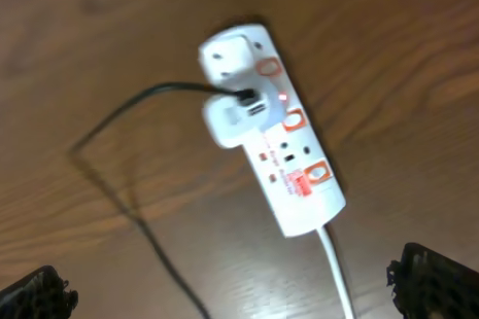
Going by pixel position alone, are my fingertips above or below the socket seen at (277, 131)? below
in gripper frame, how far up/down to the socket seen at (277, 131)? down by 3.5 centimetres
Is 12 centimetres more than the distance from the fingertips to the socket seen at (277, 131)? nope
